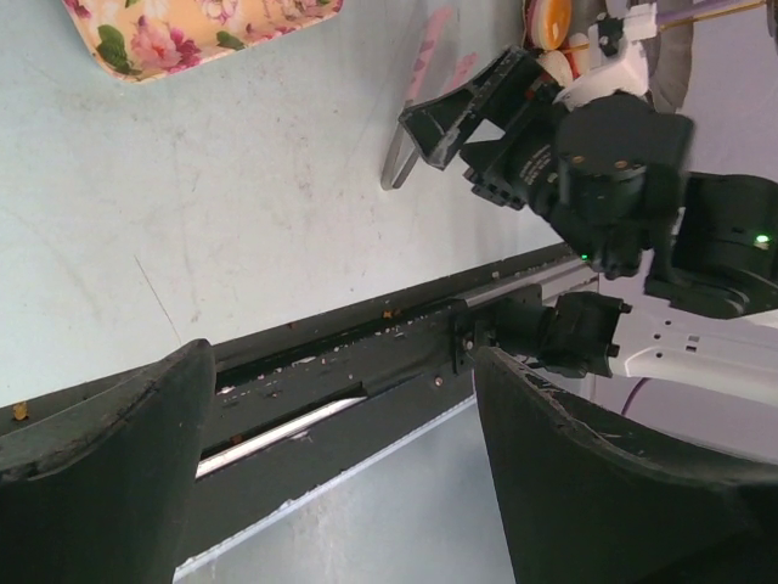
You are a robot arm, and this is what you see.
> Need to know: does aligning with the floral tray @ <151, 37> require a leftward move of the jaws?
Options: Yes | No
Yes
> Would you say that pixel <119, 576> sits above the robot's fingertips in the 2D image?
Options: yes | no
no
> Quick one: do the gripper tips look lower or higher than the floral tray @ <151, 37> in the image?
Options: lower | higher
lower
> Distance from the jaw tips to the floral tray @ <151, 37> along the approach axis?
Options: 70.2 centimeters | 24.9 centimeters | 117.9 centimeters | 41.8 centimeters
24.9 centimeters
